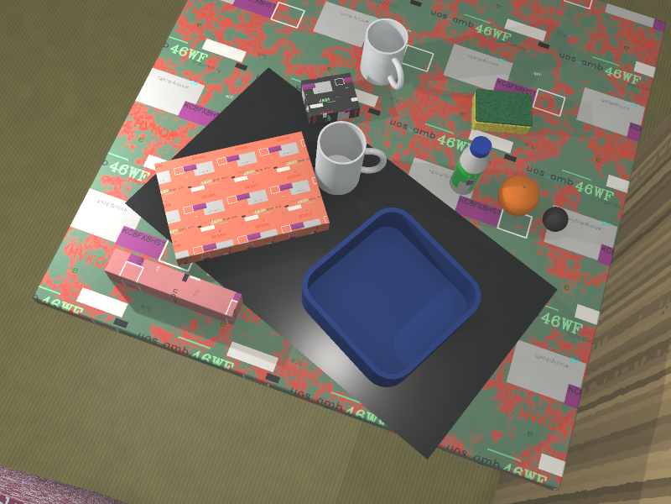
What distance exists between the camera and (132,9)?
241.4cm

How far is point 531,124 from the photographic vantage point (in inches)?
49.79

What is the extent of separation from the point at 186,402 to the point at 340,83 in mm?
1065

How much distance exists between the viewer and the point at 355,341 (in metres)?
1.146

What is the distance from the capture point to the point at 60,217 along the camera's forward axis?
215.4 cm

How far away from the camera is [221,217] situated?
1.172 meters

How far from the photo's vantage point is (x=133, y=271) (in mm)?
1117

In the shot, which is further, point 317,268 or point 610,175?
point 610,175

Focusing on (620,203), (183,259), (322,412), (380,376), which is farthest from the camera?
(322,412)

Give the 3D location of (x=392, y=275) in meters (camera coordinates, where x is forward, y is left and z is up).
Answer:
(1.187, -0.089, -0.036)

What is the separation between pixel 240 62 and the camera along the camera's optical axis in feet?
4.290

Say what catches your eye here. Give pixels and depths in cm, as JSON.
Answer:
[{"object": "bin", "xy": [389, 296], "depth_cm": 117.5}, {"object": "box", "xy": [174, 286], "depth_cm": 111.3}, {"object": "sponge", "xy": [501, 112], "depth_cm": 126.9}]

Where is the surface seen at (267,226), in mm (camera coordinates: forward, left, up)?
(1172, 103, 39)

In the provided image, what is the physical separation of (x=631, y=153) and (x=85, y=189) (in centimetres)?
150.6

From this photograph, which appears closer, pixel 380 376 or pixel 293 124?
pixel 380 376

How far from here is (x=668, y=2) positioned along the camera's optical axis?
2.569 metres

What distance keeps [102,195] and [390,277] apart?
1.536ft

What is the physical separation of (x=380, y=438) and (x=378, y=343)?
0.922 metres
